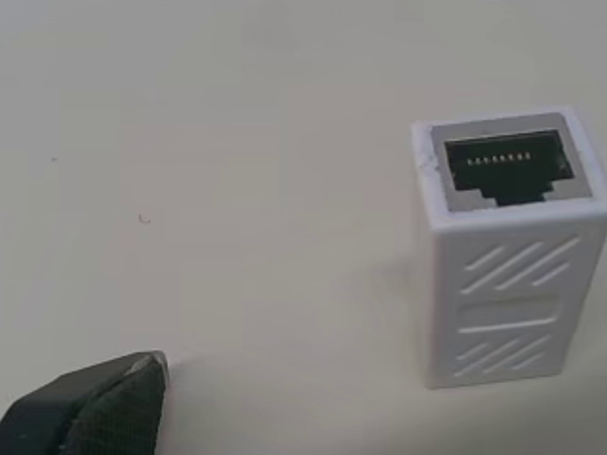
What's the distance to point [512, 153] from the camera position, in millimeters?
90 millimetres
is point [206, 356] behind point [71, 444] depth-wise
yes
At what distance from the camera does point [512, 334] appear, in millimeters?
95 millimetres
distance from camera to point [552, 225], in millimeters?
84 millimetres
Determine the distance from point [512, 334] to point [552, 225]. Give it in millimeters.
18 millimetres
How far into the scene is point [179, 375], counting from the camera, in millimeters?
109 millimetres
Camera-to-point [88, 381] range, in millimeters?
84 millimetres
